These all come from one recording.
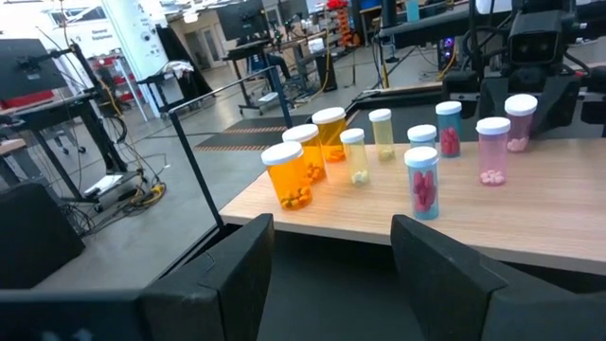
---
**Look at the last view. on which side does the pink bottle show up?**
right

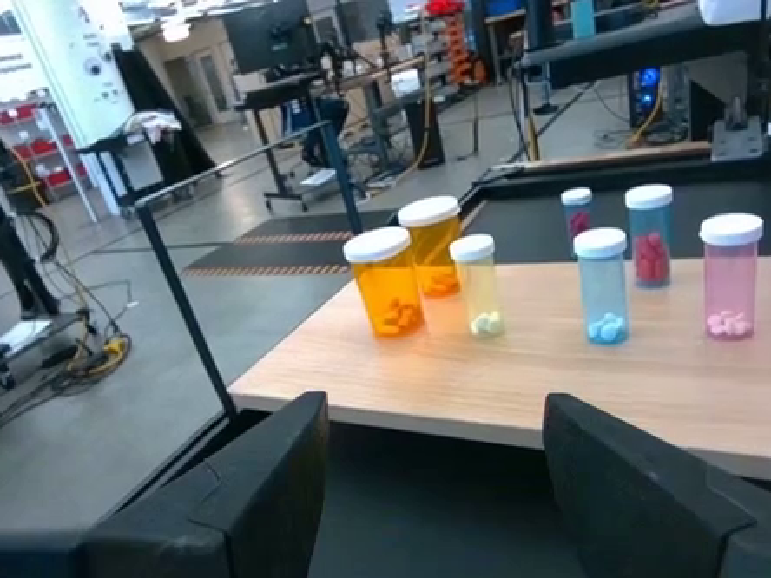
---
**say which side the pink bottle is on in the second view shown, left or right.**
right

